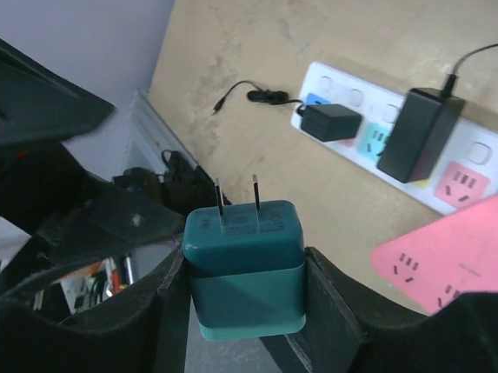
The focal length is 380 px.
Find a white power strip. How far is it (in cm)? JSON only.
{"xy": [487, 164], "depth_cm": 29.6}
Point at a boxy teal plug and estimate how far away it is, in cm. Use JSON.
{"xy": [243, 238], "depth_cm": 12.5}
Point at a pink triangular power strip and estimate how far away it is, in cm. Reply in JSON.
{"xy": [479, 250], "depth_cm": 27.7}
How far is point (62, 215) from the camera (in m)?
0.22
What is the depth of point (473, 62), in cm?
32.6
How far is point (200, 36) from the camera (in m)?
0.62
